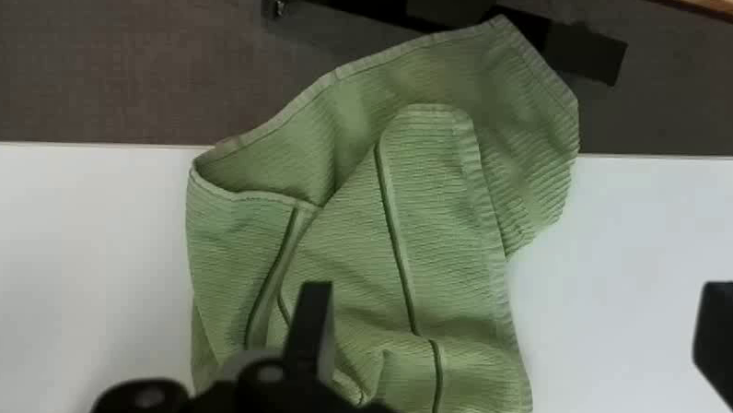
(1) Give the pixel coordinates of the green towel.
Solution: (x=433, y=262)
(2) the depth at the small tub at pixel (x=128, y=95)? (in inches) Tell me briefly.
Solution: I'd need a view that shows the small tub, and this one doesn't.
